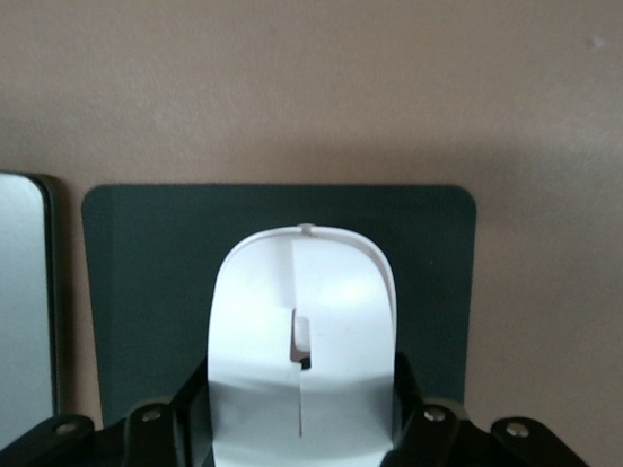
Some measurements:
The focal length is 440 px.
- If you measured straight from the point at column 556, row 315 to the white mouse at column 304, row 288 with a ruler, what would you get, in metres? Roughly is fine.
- Roughly 0.13 meters.
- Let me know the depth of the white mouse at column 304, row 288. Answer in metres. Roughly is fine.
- About 0.12 meters.
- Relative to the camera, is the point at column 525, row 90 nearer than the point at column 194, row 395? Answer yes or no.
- No
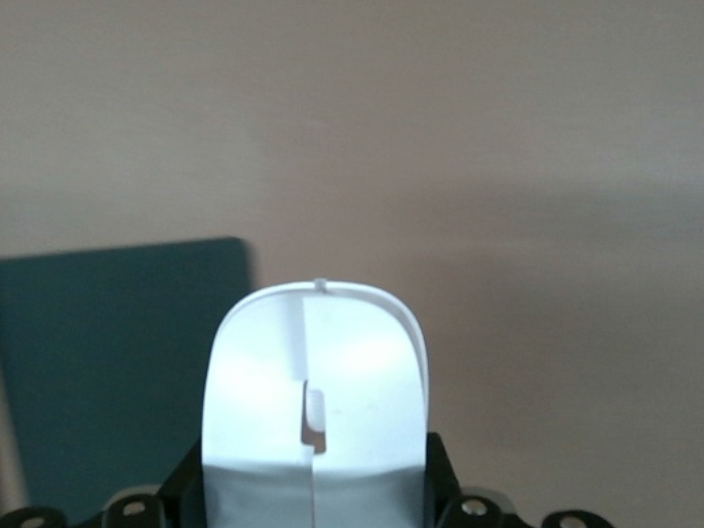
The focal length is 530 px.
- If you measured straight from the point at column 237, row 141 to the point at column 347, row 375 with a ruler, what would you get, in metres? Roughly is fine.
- Roughly 0.20 meters.
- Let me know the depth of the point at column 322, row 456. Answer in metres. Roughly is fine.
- About 0.12 meters.
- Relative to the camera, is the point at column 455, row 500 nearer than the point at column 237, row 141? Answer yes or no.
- Yes
